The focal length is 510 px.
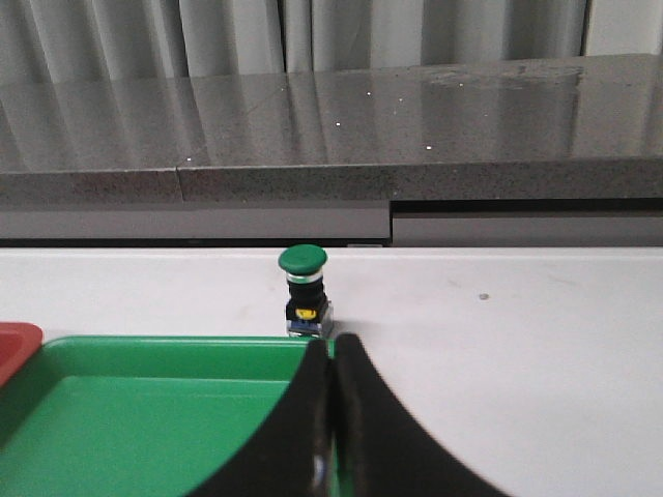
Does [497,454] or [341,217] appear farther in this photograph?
[341,217]

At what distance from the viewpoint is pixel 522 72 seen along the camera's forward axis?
87.0 centimetres

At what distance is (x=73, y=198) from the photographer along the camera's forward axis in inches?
22.56

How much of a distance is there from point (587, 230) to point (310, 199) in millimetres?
284

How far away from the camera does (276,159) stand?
544 millimetres

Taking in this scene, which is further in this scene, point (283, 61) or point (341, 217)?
point (283, 61)

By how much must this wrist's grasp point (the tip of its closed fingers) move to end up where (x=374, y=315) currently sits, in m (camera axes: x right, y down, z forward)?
(0.038, 0.037, 0.331)

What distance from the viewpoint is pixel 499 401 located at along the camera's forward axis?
34.8cm

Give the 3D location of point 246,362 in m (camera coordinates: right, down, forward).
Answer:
(-0.062, 0.095, 0.383)

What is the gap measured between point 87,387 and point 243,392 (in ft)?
0.405

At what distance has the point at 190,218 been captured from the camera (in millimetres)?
586

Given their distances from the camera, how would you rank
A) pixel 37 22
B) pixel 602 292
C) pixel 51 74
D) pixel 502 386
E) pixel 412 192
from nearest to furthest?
pixel 502 386 → pixel 602 292 → pixel 412 192 → pixel 37 22 → pixel 51 74

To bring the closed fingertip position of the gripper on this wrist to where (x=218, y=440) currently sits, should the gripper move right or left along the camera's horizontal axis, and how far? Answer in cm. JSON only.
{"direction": "left", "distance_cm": 7.5}

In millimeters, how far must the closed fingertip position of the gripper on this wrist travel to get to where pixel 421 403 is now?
257

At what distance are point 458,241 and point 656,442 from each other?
275 millimetres

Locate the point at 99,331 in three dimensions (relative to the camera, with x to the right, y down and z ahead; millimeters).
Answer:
(-205, 86, 461)

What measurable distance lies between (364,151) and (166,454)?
0.347 meters

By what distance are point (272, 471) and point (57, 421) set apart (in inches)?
14.28

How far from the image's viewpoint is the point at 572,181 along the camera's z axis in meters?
0.483

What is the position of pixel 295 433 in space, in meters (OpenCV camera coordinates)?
(-0.005, 0.029, 0.075)

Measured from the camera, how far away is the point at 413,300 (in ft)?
1.516

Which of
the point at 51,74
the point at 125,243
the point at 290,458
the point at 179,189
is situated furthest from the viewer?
the point at 51,74

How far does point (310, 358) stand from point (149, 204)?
520 mm

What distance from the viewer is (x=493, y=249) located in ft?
1.754

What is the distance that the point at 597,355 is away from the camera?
1.252 ft

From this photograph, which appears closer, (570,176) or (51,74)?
(570,176)

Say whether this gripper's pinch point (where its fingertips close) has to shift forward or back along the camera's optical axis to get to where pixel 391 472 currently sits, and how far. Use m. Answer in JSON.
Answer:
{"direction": "back", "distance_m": 0.052}
